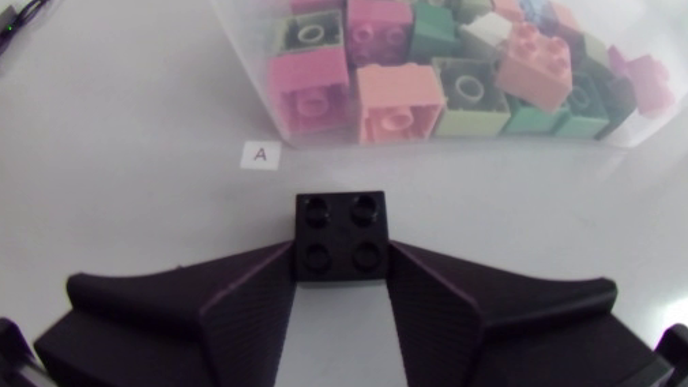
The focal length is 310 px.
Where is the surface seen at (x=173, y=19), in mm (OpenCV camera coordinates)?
(-138, -136, 191)

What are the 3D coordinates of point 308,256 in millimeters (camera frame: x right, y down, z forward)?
(-12, 21, 100)

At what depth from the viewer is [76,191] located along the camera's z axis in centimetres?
12.9

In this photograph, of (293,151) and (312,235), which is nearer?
(312,235)

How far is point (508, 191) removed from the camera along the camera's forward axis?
127mm

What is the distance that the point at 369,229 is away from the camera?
4.02 inches

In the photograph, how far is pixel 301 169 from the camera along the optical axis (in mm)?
133

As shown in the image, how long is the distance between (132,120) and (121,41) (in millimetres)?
110

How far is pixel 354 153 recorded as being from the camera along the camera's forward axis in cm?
13.6

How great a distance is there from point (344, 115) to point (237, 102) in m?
0.066

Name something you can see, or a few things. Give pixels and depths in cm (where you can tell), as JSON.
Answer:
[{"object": "small black duplo brick", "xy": [342, 232], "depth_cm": 10.2}, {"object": "clear plastic container", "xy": [230, 25]}]

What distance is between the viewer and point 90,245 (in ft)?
0.383

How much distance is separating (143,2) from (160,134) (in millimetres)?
196

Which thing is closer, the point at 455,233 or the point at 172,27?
the point at 455,233

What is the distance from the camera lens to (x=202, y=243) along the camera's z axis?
0.392ft

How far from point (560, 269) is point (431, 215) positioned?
0.221 feet

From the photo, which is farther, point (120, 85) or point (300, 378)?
point (120, 85)

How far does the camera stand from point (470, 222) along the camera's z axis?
0.122 m
